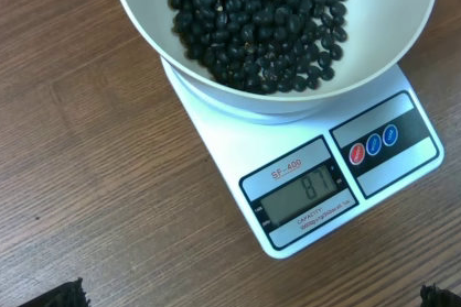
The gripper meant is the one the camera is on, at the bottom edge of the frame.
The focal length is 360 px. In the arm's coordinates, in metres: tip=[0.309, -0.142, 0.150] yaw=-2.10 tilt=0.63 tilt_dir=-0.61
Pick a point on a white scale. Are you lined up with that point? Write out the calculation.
White scale: at (311, 170)
Going straight down, the gripper lands at: (248, 263)
Gap right in the image ≈ 0.042 m
Gap up in the image ≈ 0.064 m
Image right, in the arm's axes = (cos(yaw), sin(yaw)) = (cos(-2.10), sin(-2.10)) = (-0.505, -0.863)
Image up, in the arm's axes = (-sin(yaw), cos(yaw)) = (0.863, -0.505)
Move = gap right × image right + gap up × image up = 0.042 × (-0.505, -0.863) + 0.064 × (0.863, -0.505) = (0.034, -0.069) m
Target = tip + move = (0.309, -0.142) + (0.034, -0.069) = (0.343, -0.211) m
Distance to move = √(0.034² + (-0.069)²) = 0.077 m
Lined up (within 0.02 m)? 0.077 ≥ 0.02, so no
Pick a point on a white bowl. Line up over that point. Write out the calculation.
White bowl: at (389, 2)
Going straight down, the gripper lands at: (248, 263)
Gap right in the image ≈ 0.084 m
Gap up in the image ≈ 0.161 m
Image right, in the arm's axes = (cos(yaw), sin(yaw)) = (cos(-2.10), sin(-2.10)) = (-0.505, -0.863)
Image up, in the arm's axes = (-sin(yaw), cos(yaw)) = (0.863, -0.505)
Move = gap right × image right + gap up × image up = 0.084 × (-0.505, -0.863) + 0.161 × (0.863, -0.505) = (0.097, -0.154) m
Target = tip + move = (0.309, -0.142) + (0.097, -0.154) = (0.406, -0.296) m
Distance to move = √(0.097² + (-0.154)²) = 0.182 m
Lined up already (within 0.02 m)? 0.182 ≥ 0.02, so no
